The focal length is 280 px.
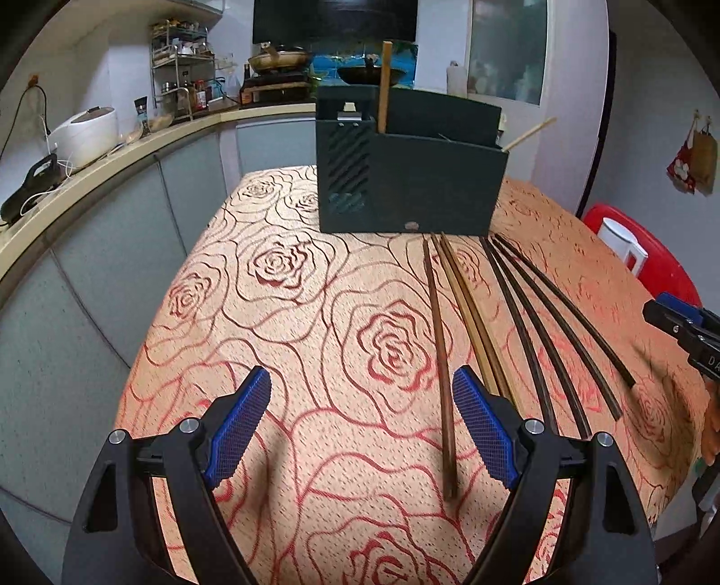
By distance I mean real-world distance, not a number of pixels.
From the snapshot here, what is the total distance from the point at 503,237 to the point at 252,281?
0.307 m

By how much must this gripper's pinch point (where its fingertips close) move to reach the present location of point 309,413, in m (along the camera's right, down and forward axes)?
(-0.029, 0.033, 0.023)

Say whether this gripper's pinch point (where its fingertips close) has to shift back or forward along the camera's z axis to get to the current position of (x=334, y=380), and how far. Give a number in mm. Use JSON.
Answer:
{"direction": "forward", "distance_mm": 42}

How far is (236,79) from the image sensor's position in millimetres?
1072

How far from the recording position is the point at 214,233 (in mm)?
308

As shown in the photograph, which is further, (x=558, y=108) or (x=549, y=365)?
(x=558, y=108)

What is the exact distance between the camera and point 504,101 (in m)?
0.858

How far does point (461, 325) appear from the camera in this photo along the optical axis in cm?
21.0

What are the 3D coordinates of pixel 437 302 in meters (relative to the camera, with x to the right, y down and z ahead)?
(0.065, 0.003, 0.226)

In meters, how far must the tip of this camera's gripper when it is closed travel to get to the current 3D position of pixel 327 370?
0.052

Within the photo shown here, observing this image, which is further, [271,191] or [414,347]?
[271,191]

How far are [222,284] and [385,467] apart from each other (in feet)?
0.678

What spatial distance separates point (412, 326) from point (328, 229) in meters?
0.157

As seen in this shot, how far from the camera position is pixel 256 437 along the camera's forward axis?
139mm

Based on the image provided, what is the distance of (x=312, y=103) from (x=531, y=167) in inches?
33.80

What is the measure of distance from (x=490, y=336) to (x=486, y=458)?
142 mm

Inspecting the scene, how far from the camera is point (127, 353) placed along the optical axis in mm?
490

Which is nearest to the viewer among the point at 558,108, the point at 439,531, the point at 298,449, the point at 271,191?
the point at 439,531

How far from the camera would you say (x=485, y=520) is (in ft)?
0.337

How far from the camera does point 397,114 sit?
0.816 feet

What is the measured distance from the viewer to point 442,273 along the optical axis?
0.259m

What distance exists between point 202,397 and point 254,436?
0.155 feet

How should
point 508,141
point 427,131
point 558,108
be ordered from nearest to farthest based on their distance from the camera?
point 427,131, point 558,108, point 508,141

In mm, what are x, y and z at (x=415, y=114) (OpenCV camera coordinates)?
(61, -201, 250)

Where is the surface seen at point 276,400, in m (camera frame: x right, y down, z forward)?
(-0.051, 0.063, 0.158)

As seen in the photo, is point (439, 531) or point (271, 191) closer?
point (439, 531)

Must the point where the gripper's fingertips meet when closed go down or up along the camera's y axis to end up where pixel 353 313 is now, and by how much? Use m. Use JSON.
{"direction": "up", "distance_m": 0.023}
